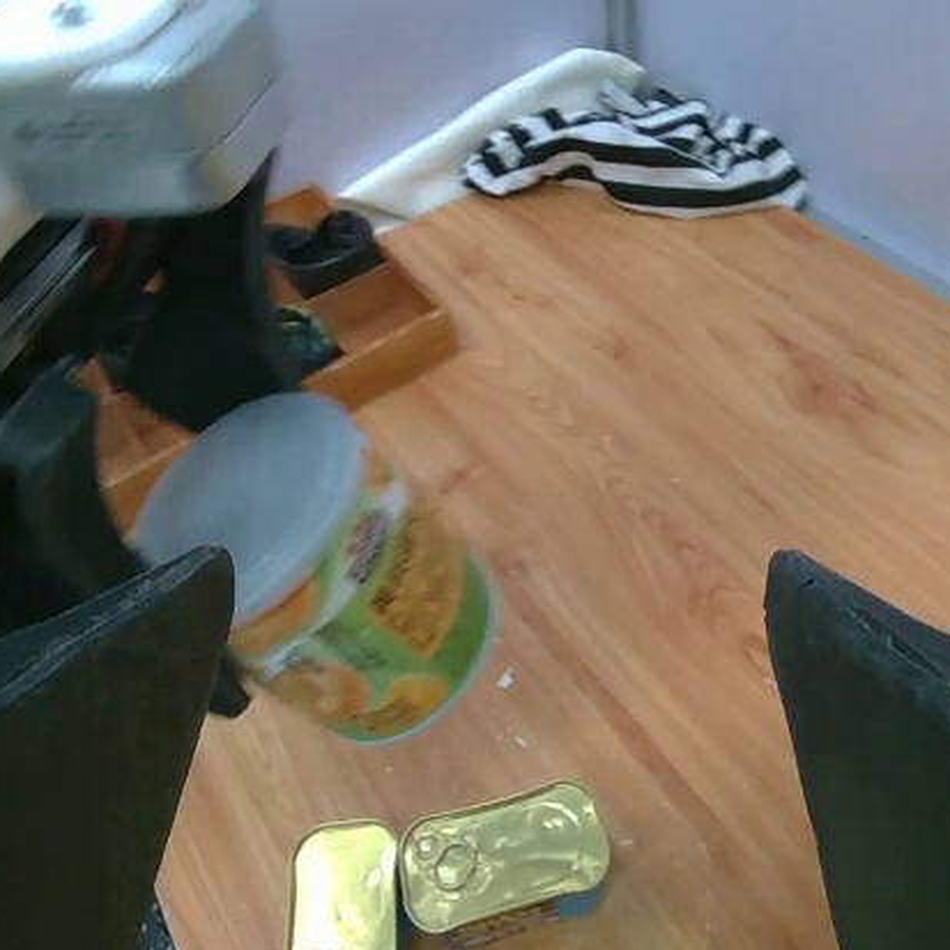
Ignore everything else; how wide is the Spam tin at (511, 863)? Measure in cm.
About 5.9 cm.
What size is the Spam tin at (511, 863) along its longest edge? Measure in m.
Roughly 0.102 m.
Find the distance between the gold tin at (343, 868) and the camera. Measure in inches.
Approximately 17.3 in.
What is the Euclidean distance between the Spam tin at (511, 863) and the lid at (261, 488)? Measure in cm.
~27.4 cm
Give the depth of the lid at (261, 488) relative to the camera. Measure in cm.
Its depth is about 24.4 cm.
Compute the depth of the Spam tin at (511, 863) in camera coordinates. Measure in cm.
Looks like 43.2 cm.
